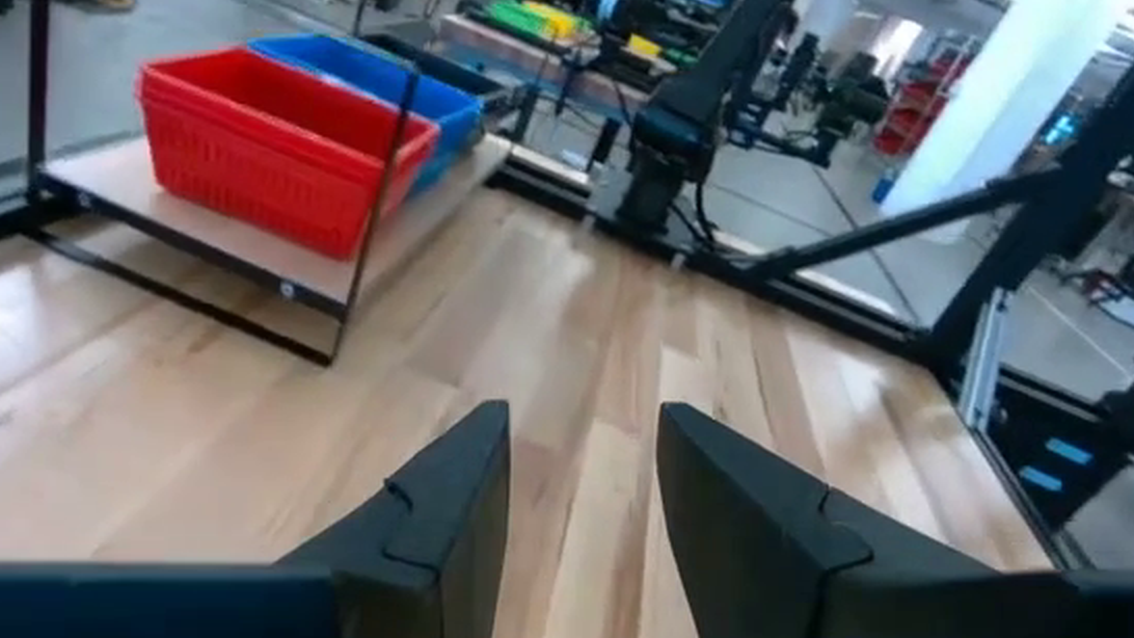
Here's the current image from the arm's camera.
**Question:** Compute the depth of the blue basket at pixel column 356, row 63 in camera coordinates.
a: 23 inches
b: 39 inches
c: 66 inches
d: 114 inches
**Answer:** a

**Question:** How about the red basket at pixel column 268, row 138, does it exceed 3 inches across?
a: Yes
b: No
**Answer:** a

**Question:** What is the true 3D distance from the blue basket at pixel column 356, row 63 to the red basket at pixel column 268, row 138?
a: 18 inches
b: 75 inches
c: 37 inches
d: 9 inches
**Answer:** d

